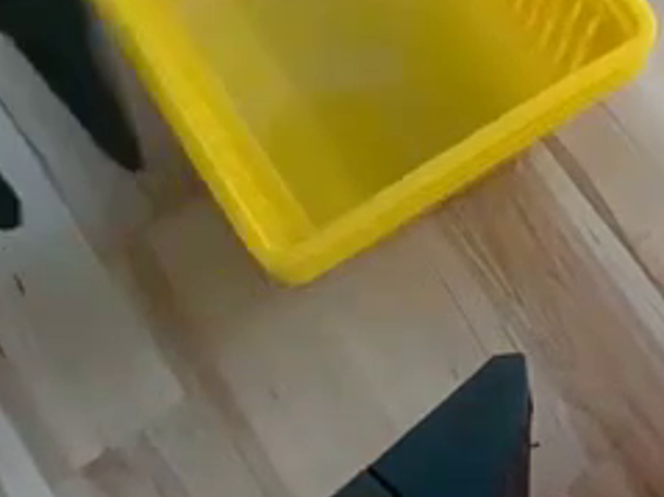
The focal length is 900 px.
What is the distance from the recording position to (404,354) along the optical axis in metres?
0.280

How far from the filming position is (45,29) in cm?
22.1

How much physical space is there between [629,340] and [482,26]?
0.117 meters

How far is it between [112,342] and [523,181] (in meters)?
0.135

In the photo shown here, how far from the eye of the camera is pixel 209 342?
29.0 centimetres

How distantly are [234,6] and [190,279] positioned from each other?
0.094 metres

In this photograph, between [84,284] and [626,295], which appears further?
[84,284]

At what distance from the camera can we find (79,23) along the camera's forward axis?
22.8 cm

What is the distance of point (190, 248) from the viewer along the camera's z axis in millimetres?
299

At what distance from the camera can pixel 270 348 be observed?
28.7cm

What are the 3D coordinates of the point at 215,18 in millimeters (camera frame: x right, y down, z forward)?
(-37, -77, 319)

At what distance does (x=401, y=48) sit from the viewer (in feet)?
1.007

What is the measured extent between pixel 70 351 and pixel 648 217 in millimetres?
182

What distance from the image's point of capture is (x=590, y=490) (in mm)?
260

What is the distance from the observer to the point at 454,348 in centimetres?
27.8

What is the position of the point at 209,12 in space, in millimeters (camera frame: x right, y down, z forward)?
(-39, -79, 319)

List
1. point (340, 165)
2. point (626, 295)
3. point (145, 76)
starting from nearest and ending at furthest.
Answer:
point (145, 76), point (626, 295), point (340, 165)

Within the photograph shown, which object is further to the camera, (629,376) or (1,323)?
(1,323)

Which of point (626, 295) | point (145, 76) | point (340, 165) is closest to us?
point (145, 76)

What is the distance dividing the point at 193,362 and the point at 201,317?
0.014m

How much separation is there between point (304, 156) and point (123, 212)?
5.8 cm

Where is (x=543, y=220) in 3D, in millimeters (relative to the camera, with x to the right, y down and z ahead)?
(68, -9, 285)
